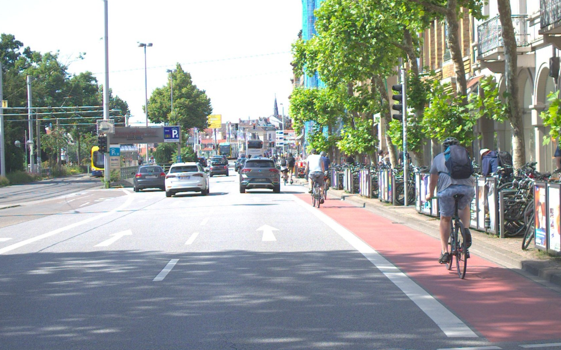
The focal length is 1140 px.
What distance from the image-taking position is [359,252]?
1771cm

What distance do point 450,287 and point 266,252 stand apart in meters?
5.01

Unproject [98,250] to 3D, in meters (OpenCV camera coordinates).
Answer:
(-3.02, 1.25, 18.83)

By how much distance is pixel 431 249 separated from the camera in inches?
703

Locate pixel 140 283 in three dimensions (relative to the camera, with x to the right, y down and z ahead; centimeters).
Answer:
(-166, 128, 1348)

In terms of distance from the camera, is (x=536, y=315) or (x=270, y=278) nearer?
(x=536, y=315)

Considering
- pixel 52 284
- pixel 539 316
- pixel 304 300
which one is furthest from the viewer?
pixel 52 284

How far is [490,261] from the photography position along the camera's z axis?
51.4 feet

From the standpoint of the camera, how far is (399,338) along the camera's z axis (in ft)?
30.8

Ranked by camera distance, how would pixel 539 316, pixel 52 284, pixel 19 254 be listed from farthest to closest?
pixel 19 254 → pixel 52 284 → pixel 539 316

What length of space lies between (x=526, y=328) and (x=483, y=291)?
2.62 meters

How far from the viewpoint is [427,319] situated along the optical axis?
10.4 metres

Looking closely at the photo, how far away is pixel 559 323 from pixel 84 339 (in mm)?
4220

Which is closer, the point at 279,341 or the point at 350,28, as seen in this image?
the point at 279,341

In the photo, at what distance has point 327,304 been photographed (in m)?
11.4

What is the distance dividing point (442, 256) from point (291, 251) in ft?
8.35

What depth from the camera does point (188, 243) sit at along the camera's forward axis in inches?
781

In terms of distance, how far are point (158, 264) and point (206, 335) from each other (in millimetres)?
6395

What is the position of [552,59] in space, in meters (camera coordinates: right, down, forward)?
(7.86, -3.33, 32.90)

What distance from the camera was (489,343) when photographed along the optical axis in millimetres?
9148

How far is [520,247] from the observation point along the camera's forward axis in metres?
16.8

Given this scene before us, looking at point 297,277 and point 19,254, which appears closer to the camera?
point 297,277

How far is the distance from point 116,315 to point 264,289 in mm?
2309
